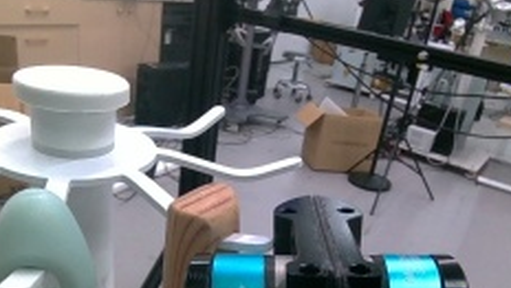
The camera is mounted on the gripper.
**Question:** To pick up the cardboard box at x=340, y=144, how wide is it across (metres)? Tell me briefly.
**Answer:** The cardboard box at x=340, y=144: about 0.46 m.

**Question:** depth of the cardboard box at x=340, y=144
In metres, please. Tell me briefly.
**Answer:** Its depth is about 3.03 m.

